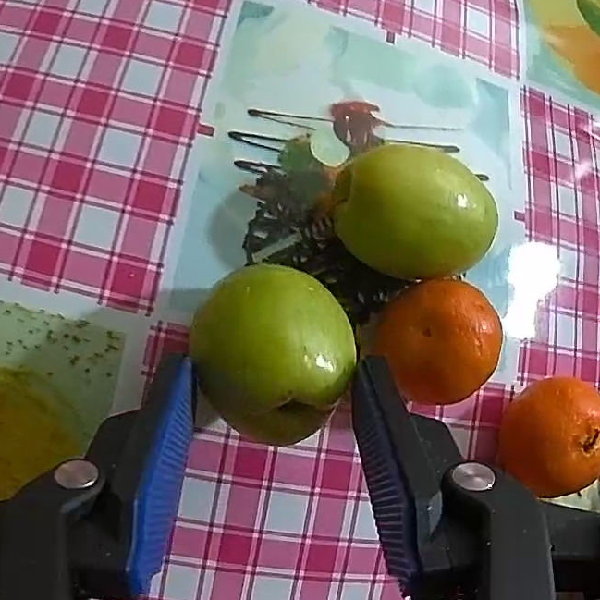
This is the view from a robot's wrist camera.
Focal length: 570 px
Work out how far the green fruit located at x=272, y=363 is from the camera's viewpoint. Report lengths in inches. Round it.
about 5 in
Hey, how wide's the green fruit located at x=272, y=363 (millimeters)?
about 37 mm
